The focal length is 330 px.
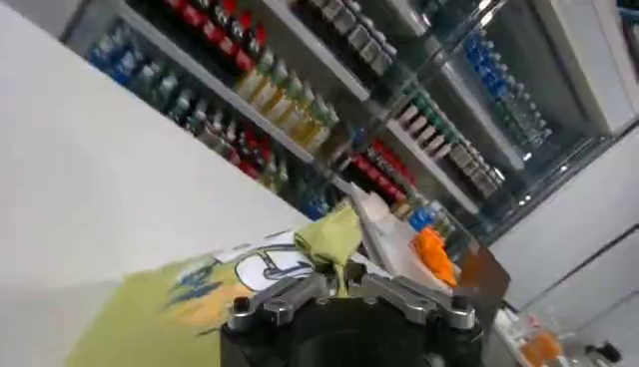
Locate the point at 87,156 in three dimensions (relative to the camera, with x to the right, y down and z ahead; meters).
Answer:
(-0.261, -0.036, 0.366)

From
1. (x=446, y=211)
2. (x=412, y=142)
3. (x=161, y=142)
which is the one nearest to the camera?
(x=161, y=142)

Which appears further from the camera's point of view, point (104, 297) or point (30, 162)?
point (30, 162)

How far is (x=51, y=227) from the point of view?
0.905 feet

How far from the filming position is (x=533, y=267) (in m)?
3.053

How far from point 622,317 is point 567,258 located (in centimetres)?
113.0

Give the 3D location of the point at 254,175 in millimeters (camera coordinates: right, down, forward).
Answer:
(-287, -55, 1426)

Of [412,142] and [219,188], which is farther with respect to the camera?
[412,142]

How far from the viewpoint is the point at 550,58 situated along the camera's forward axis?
1.486 meters

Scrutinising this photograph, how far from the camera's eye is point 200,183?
50.0 centimetres

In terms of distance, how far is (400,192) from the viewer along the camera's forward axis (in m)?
1.685

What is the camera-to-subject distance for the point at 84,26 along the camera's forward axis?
1.044 metres

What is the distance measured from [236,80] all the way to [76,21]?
50.7 centimetres

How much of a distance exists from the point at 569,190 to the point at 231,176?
9.977ft

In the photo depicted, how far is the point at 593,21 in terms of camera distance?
4.316ft

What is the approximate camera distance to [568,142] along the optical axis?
73.19 inches

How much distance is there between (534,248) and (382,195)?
6.902ft

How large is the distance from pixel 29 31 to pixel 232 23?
809 millimetres

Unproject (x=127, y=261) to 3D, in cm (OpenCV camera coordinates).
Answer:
(-18.1, 6.9, 30.7)

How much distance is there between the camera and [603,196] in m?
2.757

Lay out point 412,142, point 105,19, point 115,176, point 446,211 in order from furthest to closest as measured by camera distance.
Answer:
1. point 446,211
2. point 412,142
3. point 105,19
4. point 115,176

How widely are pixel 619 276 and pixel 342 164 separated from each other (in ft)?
11.499

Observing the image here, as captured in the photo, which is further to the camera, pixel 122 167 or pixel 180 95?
pixel 180 95
